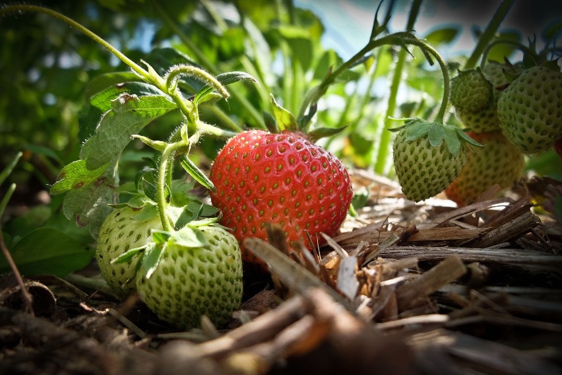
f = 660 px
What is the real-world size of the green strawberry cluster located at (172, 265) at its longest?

3.5 centimeters

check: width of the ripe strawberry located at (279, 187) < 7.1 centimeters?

yes

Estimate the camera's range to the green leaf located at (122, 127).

17.4 centimeters

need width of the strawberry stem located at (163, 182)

0.3 centimeters

